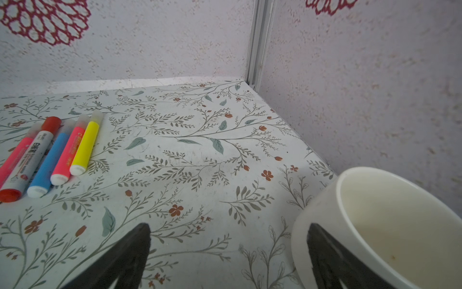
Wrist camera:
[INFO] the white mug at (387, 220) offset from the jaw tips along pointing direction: 1.2 inches
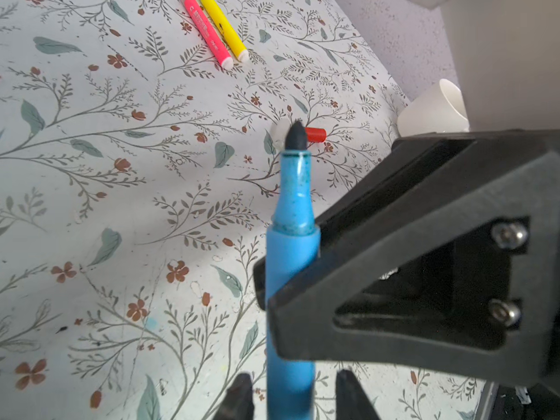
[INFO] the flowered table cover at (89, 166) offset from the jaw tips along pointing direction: 6.3 inches
